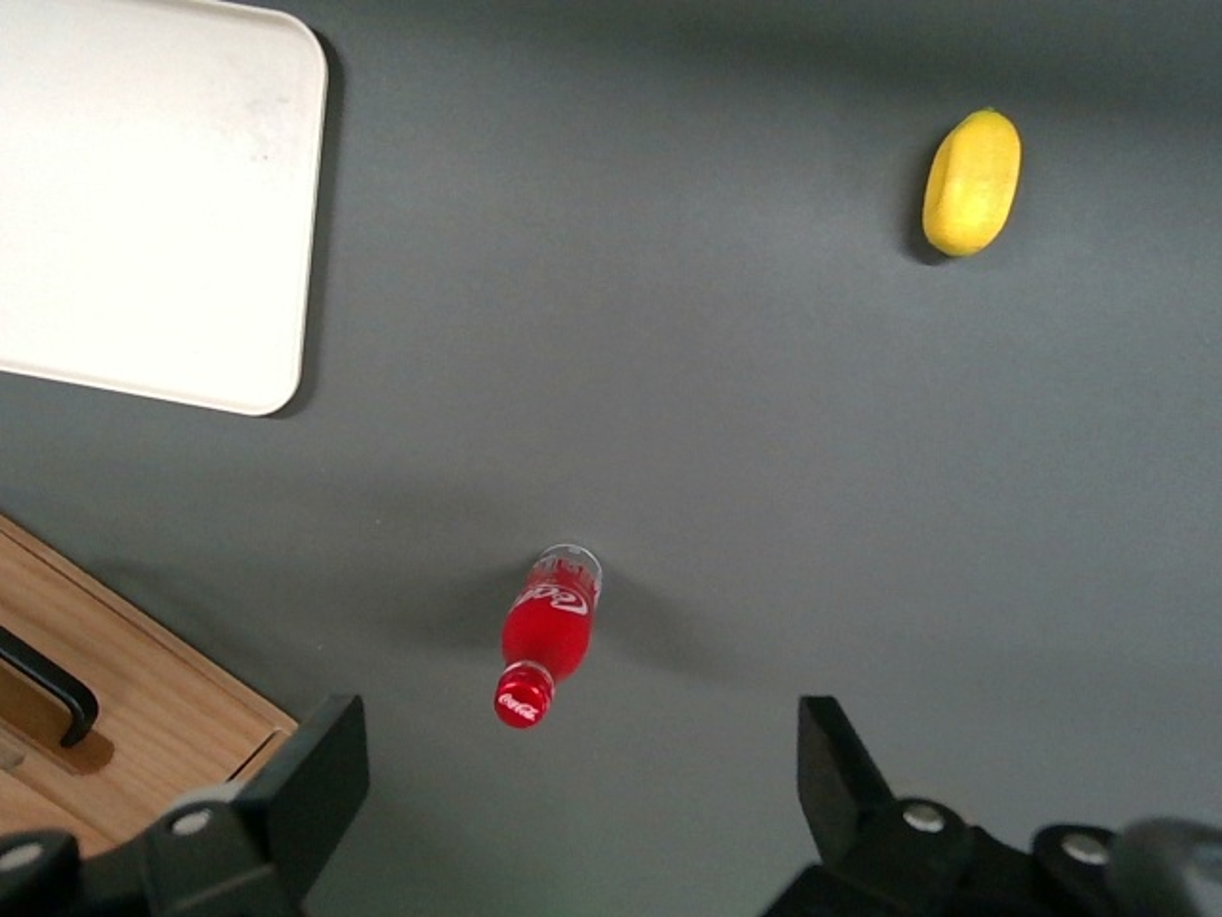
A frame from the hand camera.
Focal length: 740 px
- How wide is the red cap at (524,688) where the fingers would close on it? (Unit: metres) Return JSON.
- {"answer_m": 0.028}
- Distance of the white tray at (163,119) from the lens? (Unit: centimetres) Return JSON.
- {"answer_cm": 50.5}
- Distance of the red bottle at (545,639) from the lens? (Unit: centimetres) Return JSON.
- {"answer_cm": 41.7}
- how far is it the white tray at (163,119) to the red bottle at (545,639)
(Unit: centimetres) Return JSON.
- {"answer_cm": 44.3}
